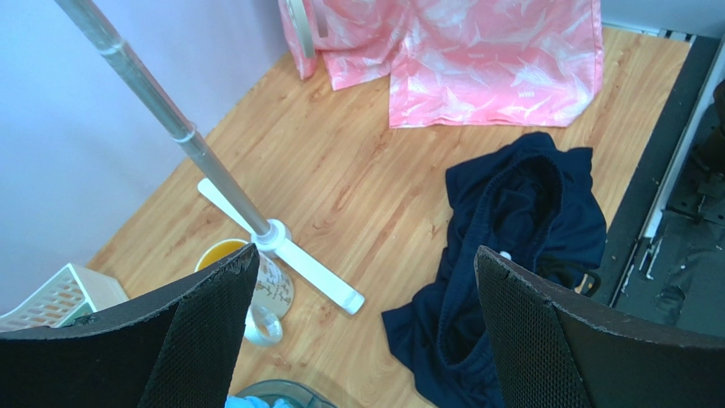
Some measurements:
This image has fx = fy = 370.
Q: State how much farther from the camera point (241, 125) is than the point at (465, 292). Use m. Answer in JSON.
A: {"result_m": 0.300}
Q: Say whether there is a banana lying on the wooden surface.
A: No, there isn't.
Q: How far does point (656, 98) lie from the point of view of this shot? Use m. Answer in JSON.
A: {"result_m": 0.572}
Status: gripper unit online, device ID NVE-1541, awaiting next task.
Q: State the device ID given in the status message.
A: NVE-1541
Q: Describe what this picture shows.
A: A wooden surface seen from above between two dark gripper fingers, with a crumpled navy cloth, a pink plastic-like sheet, a mug and a metal pole on a white base.
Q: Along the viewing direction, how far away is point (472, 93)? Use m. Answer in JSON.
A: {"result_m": 0.644}
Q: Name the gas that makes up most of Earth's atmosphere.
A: Nitrogen
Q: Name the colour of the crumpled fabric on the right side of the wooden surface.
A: The crumpled fabric is navy blue.
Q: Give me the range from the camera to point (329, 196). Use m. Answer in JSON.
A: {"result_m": 0.611}
